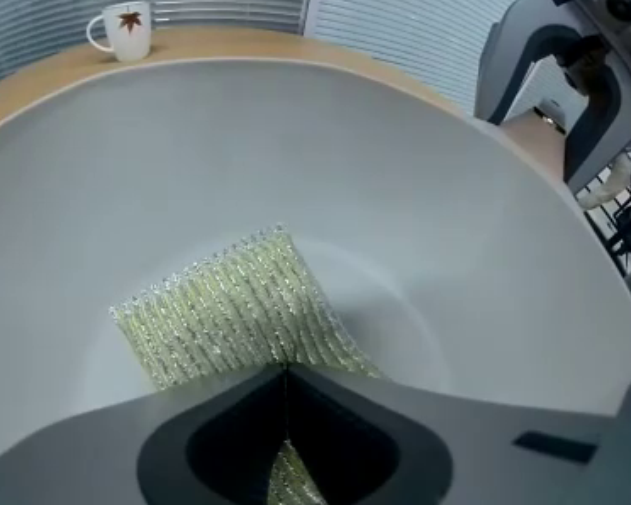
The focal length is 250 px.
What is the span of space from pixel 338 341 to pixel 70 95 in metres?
0.183

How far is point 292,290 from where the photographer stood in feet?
0.431

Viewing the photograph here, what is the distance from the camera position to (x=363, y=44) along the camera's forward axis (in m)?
0.713

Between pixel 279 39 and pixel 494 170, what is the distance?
59.9 cm

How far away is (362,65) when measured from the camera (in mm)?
456

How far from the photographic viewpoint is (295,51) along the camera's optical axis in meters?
0.431

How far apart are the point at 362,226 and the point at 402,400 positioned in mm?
107

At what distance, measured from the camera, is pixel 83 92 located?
7.9 centimetres

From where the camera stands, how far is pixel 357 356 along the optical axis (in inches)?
5.18

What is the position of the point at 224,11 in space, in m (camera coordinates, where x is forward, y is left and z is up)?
(0.513, 0.230, 0.677)

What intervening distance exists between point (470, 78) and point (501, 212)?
1.246 meters

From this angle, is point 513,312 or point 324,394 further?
point 513,312

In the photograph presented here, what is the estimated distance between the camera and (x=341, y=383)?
90 millimetres

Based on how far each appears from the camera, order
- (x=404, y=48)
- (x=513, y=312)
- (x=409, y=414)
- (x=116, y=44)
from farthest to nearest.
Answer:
(x=404, y=48) > (x=116, y=44) > (x=513, y=312) > (x=409, y=414)

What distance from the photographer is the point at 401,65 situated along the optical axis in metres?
0.810

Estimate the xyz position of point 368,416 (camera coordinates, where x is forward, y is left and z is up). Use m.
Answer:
(0.067, -0.016, -0.047)

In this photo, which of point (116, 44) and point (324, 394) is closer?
point (324, 394)

